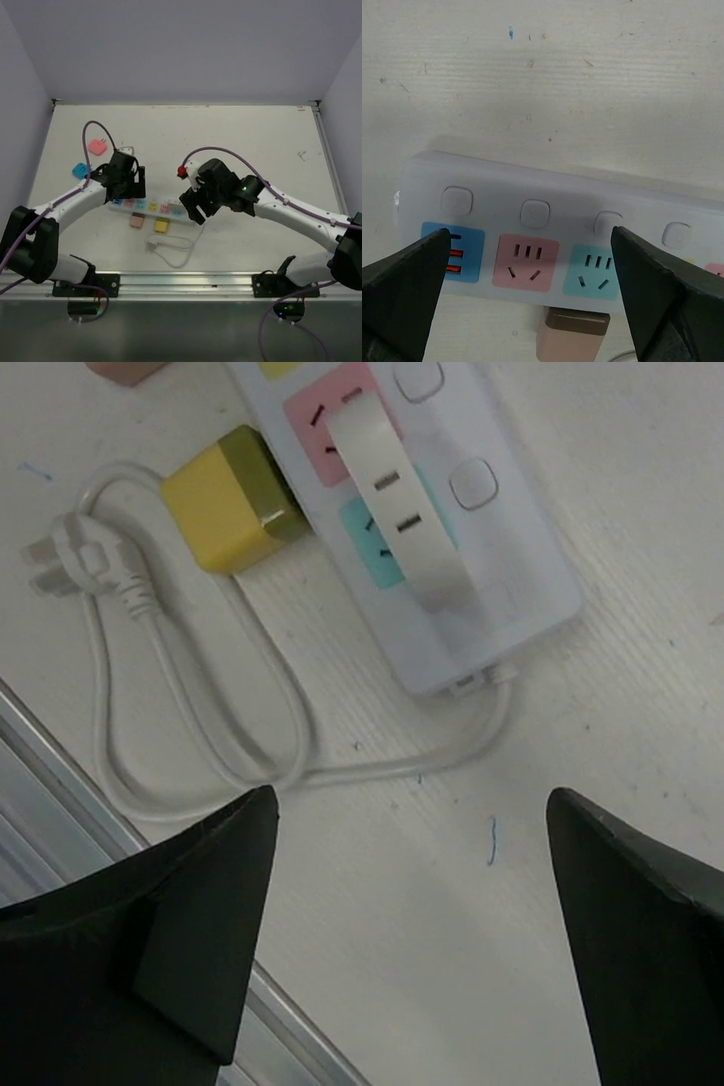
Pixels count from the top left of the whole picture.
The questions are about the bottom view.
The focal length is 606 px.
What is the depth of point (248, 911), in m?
0.126
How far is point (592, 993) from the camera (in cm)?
11.0
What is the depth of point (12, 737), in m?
0.288
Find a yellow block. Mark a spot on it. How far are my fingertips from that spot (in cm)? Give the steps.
Where the fingertips would meet: pixel (412, 800), depth: about 14.9 cm
Yellow block: pixel (229, 496), depth: about 22.9 cm
Forward = object depth - fingertip depth = 22.9 - 14.9 = 8.0 cm
Right of the fingertips: about -7.0 cm
Down from the fingertips: about -10.6 cm
Straight-line distance = sqrt(forward^2 + right^2 + down^2) = sqrt(8.0^2 + (-7.0)^2 + (-10.6)^2) = 15.0 cm
